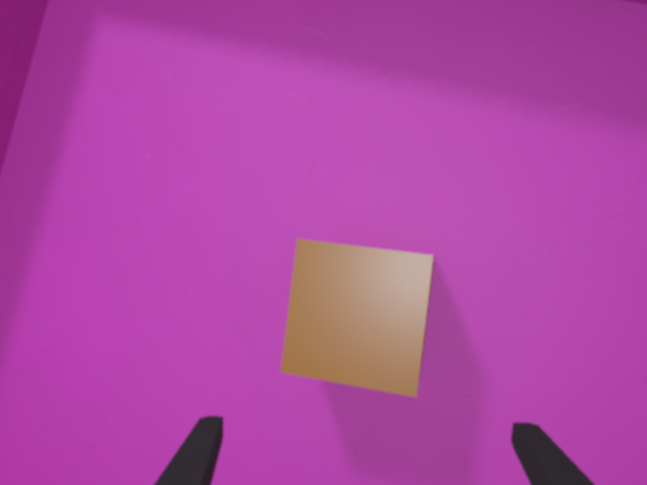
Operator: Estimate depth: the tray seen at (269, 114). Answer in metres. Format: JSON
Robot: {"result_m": 0.158}
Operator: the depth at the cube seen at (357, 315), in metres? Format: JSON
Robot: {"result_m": 0.121}
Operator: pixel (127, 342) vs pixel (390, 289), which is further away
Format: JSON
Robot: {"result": "pixel (127, 342)"}
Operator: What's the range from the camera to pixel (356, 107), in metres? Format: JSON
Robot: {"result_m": 0.153}
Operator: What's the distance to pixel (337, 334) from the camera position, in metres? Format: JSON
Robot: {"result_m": 0.121}
